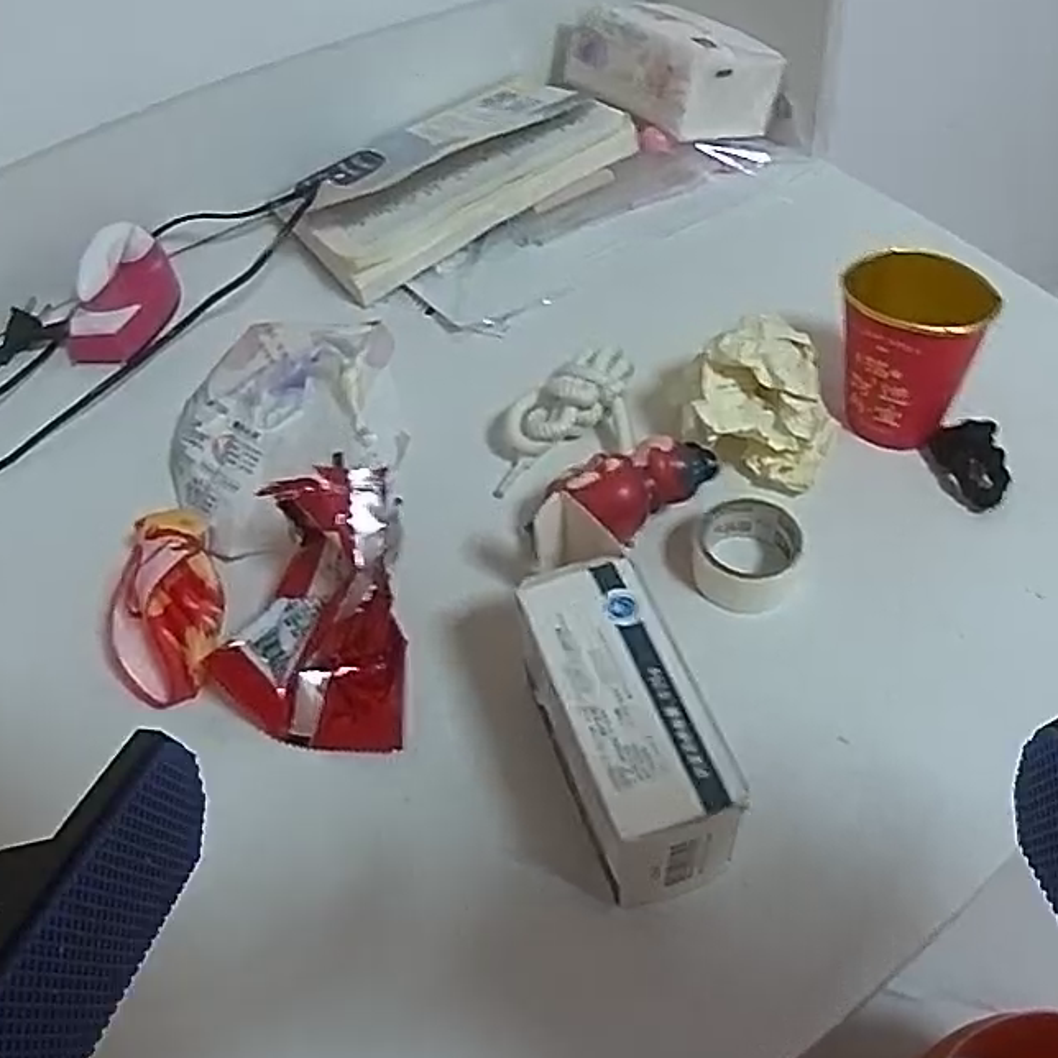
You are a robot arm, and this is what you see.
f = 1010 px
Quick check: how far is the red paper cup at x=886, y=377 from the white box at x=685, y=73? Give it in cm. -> About 26.8cm, straight-line.
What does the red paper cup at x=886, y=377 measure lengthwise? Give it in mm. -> I make the red paper cup at x=886, y=377 about 93mm.
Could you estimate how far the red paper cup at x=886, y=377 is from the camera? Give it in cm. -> 44.4cm.
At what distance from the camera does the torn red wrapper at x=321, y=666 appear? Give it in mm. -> Somewhere near 372mm.
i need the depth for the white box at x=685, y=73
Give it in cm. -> Somewhere near 59.7cm.
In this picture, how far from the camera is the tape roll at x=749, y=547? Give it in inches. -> 17.0in, roughly.
